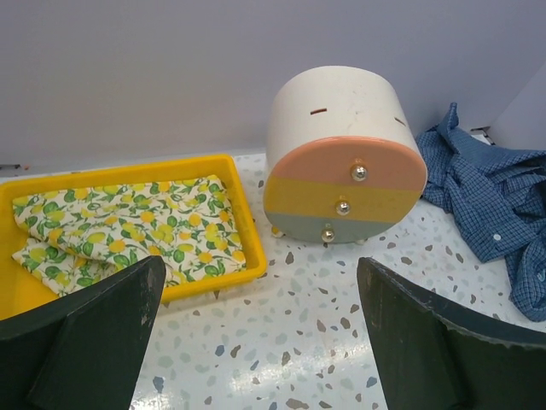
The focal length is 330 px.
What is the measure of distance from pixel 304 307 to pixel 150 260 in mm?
433

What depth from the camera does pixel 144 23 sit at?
1.566 feet

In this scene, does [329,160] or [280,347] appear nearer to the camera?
[329,160]

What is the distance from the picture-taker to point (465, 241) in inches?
25.87

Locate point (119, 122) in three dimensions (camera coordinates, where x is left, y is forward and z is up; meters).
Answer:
(0.289, 0.602, 0.155)

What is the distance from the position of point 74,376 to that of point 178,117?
1.976ft

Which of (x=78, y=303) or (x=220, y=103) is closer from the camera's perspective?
(x=78, y=303)

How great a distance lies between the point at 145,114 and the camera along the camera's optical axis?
0.604 meters

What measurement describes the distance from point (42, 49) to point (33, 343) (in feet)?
1.833

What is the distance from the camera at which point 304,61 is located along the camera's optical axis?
0.596m

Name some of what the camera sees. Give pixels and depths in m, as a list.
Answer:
- bench [299, 342]: 0.500 m
- round drawer box [341, 111]: 0.435 m
- yellow tray [130, 175]: 0.575 m
- leaf-patterned cloth [128, 222]: 0.511 m

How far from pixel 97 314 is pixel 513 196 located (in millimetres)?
775

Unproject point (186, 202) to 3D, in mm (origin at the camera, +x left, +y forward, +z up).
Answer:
(163, 589, 10)

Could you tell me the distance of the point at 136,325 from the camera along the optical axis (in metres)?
0.116

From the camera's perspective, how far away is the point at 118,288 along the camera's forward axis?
0.338 ft

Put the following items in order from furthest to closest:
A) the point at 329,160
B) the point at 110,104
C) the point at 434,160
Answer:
the point at 434,160 → the point at 110,104 → the point at 329,160

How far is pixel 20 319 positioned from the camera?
0.078 meters

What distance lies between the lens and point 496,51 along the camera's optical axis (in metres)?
0.695
